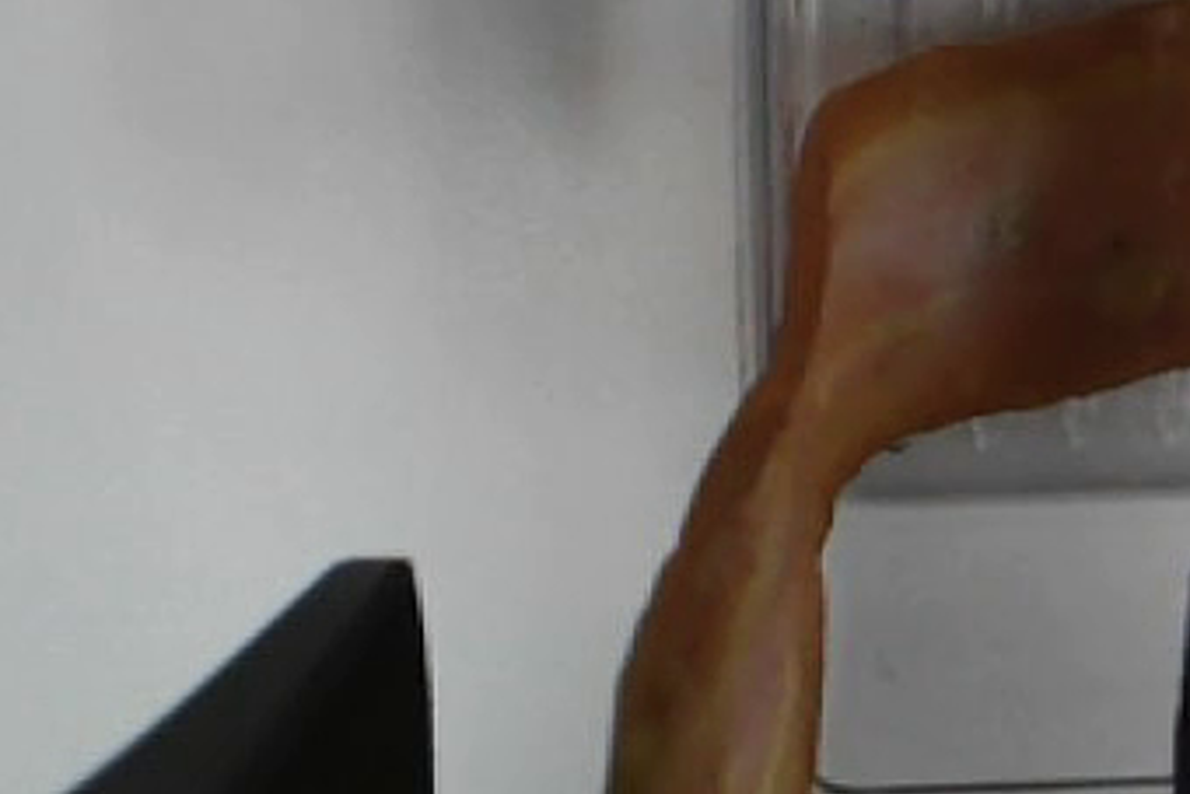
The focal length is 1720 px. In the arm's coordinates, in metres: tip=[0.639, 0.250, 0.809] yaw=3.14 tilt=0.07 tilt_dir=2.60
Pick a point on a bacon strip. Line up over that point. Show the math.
Bacon strip: pixel (981, 264)
Where the gripper would land: (792, 624)
Offset right in the image ≈ 0.026 m
Offset up in the image ≈ -0.001 m
Image right, in the arm's axes = (cos(yaw), sin(yaw)) = (cos(3.14), sin(3.14)) = (-1.000, 0.002)
Image up, in the arm's axes = (-sin(yaw), cos(yaw)) = (-0.002, -1.000)
Move = offset right * image right + offset up * image up = 0.026 * (-1.000, 0.002) + (-0.001) * (-0.002, -1.000) = (-0.026, 0.001) m
Goal = tip + move = (0.639, 0.250) + (-0.026, 0.001) = (0.613, 0.251) m
Length of the move = sqrt((-0.026)^2 + 0.001^2) = 0.026 m
Lined up to begin with (within 0.02 m)? 0.026 >= 0.02, so no
